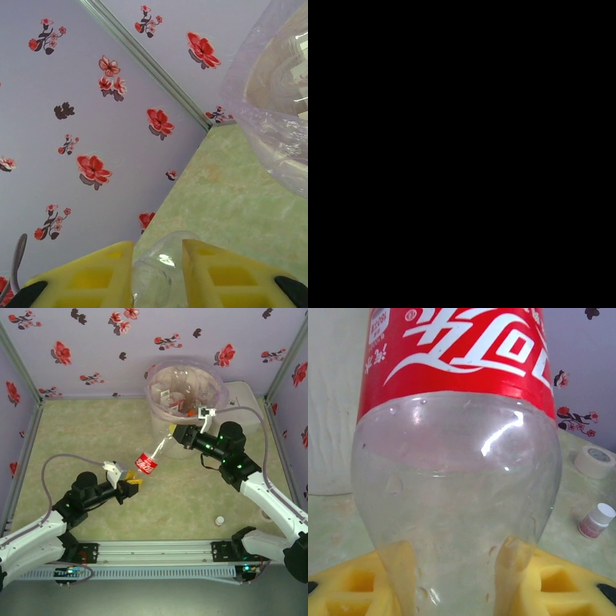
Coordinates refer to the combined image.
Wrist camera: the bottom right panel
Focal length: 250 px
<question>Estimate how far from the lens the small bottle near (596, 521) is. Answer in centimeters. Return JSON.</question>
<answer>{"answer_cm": 35.2}</answer>
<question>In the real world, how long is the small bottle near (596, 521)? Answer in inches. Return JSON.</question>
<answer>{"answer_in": 2.2}</answer>
